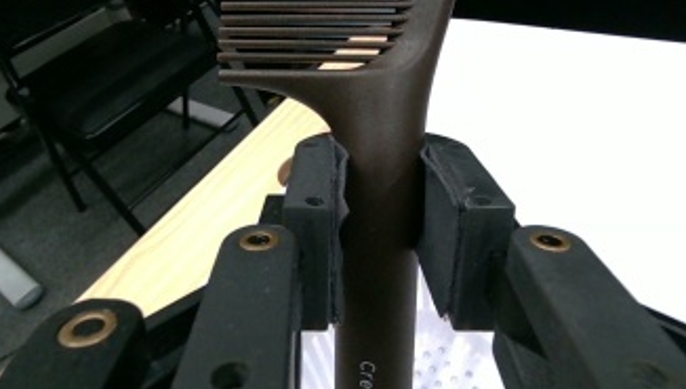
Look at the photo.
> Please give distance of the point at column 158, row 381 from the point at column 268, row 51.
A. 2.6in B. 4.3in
A
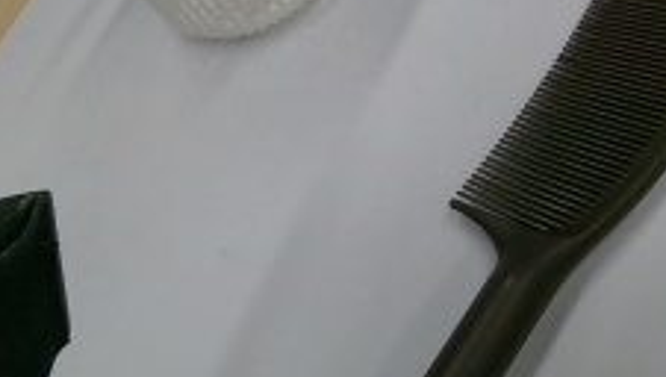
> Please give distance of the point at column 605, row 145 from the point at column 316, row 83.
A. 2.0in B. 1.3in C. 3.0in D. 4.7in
D
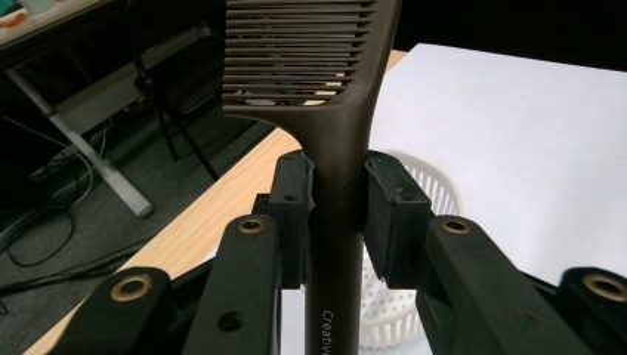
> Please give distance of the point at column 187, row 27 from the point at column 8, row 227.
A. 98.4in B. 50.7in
B
